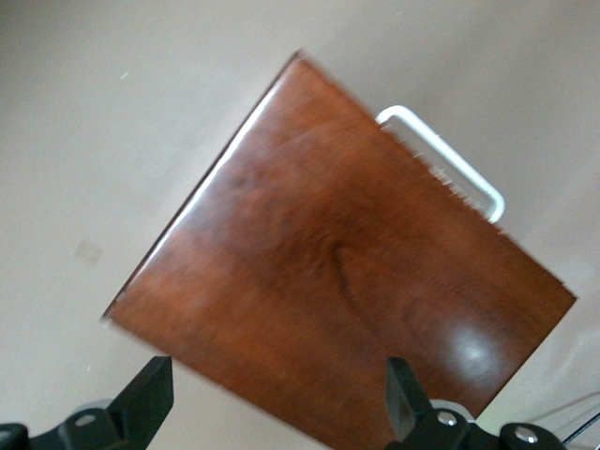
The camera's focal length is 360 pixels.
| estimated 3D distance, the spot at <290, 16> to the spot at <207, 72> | 12.4 cm |
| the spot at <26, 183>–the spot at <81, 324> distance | 19.7 cm |
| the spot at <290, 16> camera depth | 45.0 cm |
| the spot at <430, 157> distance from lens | 51.0 cm |
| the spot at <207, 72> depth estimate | 45.1 cm |
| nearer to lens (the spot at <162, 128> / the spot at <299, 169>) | The spot at <299, 169> |
